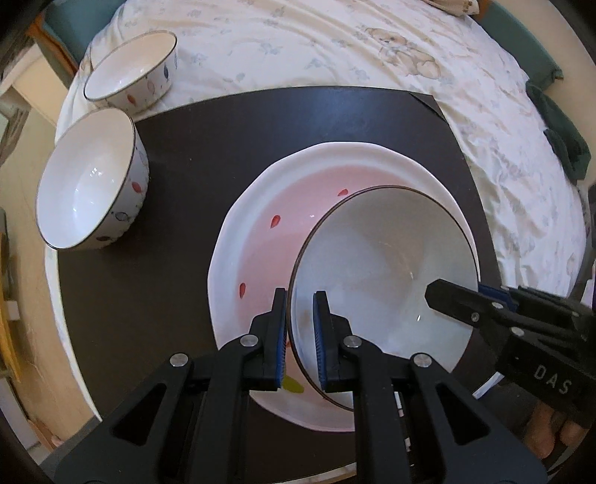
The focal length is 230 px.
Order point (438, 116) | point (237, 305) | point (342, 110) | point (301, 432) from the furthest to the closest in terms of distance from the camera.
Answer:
point (438, 116) > point (342, 110) > point (301, 432) > point (237, 305)

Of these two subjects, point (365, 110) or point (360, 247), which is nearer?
point (360, 247)

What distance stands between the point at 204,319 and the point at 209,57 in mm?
286

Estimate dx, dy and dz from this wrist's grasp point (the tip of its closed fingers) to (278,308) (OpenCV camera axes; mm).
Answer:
(-9, -4, -32)

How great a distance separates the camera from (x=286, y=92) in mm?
200

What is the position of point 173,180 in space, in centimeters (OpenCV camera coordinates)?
(-10.6, -5.0, 16.9)

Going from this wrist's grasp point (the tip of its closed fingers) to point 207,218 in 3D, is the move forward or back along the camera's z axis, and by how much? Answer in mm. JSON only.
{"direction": "forward", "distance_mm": 38}

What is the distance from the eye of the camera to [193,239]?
0.538 feet

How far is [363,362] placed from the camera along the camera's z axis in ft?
0.212

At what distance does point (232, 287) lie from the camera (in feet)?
0.410

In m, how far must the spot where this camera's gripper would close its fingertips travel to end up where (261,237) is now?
0.044

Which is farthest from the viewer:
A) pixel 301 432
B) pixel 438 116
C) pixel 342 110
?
pixel 438 116

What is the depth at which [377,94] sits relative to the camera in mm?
219

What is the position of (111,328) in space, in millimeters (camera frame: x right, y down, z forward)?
(-165, 78, 139)

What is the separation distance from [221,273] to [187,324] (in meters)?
0.070

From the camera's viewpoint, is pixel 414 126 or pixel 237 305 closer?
pixel 237 305

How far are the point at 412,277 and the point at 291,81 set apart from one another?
223 millimetres

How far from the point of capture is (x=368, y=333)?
5.16 inches

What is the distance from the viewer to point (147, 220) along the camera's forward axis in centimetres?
16.0

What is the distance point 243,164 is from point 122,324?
17.5 centimetres

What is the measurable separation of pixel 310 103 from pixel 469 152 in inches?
8.53

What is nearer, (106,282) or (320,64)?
(106,282)

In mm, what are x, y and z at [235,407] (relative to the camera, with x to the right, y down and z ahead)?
(-17, 45, 48)

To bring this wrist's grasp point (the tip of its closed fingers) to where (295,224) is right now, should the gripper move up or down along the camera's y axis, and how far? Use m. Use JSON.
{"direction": "up", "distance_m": 0.045}

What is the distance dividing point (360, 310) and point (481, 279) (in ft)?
0.605

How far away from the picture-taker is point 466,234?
0.475 ft

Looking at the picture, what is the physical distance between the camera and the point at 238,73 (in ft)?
0.650
